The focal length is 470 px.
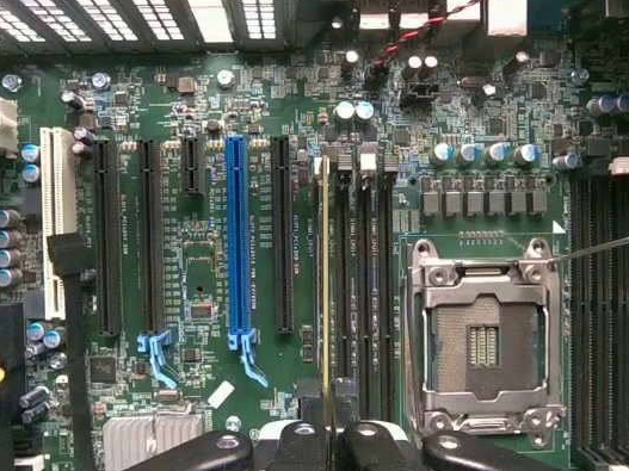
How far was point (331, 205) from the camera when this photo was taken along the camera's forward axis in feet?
0.736

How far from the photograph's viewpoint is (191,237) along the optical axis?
223 mm

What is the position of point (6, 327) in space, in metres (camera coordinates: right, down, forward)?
(-0.138, 0.041, 0.204)

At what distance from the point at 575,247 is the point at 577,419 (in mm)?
83

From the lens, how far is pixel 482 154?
0.753ft

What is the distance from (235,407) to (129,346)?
0.193 ft

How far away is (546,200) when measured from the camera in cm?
22.4

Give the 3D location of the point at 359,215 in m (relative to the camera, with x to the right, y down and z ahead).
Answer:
(0.021, -0.010, 0.225)

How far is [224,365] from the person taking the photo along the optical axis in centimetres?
22.3

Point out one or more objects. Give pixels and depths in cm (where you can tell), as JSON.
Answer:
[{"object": "processor socket", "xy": [483, 335], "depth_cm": 22.8}, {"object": "ram", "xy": [327, 299]}, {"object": "motherboard", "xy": [197, 299], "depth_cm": 22.3}]

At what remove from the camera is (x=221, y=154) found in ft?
0.734

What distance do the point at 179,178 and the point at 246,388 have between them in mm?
106

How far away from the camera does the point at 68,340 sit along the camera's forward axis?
8.12 inches

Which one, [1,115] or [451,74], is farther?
[451,74]

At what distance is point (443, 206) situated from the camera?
22.6 cm

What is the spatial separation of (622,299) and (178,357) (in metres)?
0.216
